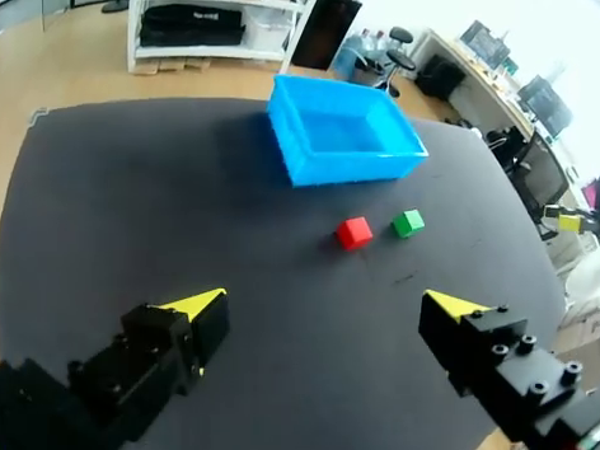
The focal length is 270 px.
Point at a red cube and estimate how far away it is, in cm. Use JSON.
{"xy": [352, 231], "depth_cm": 32.0}
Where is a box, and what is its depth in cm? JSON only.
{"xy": [342, 159], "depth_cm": 33.8}
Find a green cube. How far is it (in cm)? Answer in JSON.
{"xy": [408, 221], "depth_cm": 37.2}
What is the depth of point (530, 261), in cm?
53.2
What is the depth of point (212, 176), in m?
0.320
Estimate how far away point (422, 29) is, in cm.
221.1
